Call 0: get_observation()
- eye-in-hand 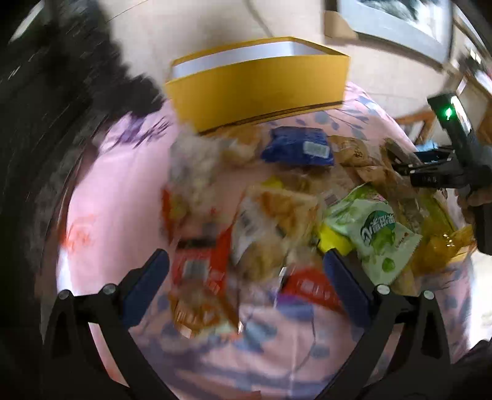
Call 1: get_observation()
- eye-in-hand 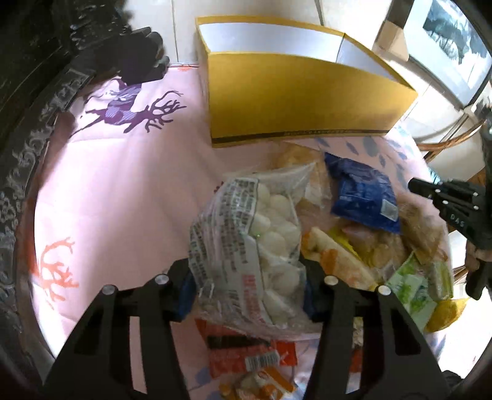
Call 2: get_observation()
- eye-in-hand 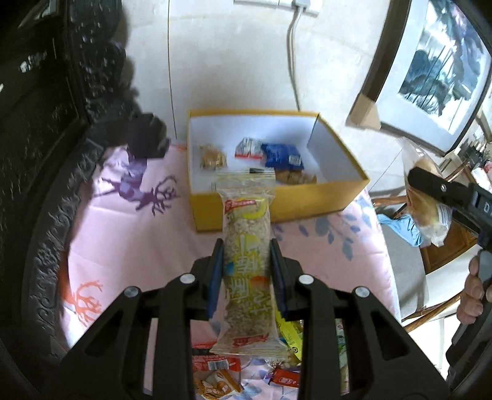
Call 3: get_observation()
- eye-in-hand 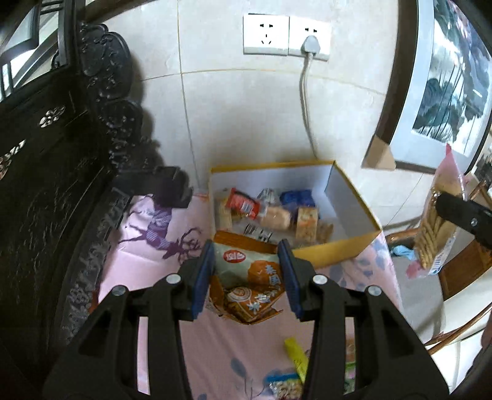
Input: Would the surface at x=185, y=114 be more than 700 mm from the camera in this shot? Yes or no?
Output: No
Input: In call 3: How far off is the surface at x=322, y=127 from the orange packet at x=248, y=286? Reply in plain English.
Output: Looks like 410 mm.
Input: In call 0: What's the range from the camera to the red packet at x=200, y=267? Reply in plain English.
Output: 162 mm from the camera.
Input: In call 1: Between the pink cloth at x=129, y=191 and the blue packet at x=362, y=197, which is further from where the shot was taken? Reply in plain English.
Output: the pink cloth
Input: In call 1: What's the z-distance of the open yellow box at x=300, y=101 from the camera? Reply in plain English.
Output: 180 mm or so.
